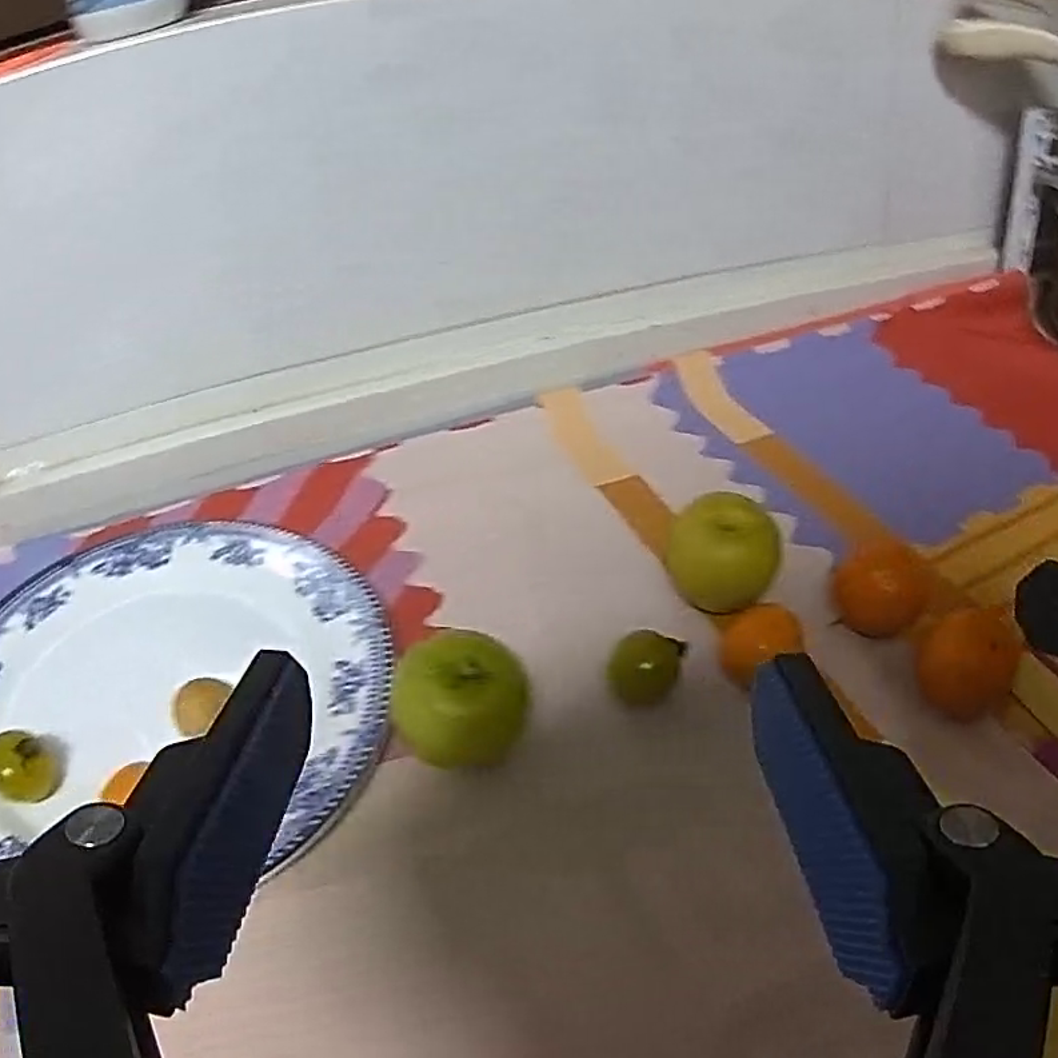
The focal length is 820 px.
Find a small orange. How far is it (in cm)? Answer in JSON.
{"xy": [885, 582], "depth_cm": 30.1}
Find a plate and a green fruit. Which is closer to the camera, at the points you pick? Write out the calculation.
Plate: at (84, 659), depth ≈ 32.4 cm
Green fruit: at (462, 695), depth ≈ 26.0 cm
Depths: 26.0 < 32.4
Closer to the camera: green fruit
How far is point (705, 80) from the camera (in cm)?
42.1
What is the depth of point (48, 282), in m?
0.344
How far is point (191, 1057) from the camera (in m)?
0.184
